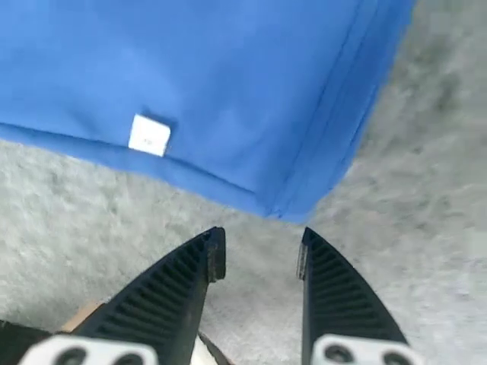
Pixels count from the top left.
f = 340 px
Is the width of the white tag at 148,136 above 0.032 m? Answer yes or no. no
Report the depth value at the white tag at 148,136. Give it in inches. roughly 6 in
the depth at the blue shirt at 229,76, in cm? roughly 14 cm
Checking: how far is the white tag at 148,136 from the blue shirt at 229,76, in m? roughly 0.05 m
